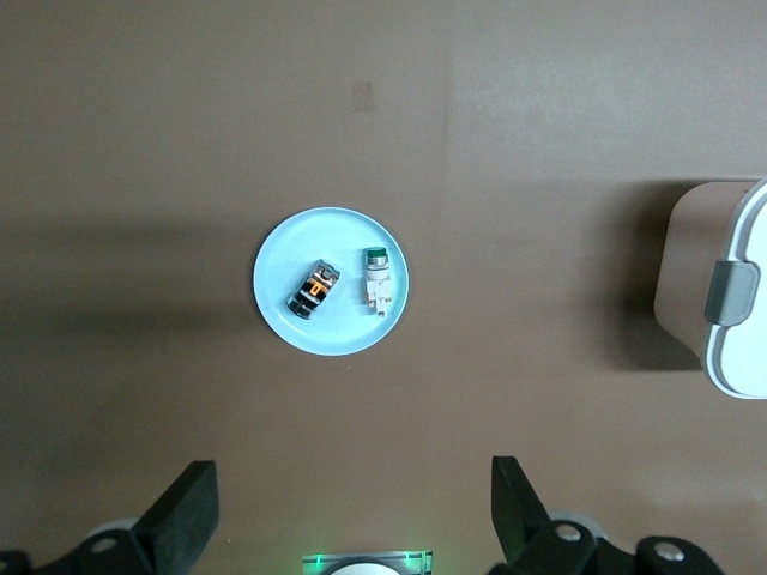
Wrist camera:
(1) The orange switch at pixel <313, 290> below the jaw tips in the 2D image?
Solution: No.
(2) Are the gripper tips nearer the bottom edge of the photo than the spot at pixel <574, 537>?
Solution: No.
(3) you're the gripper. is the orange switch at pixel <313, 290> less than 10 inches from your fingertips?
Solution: No.
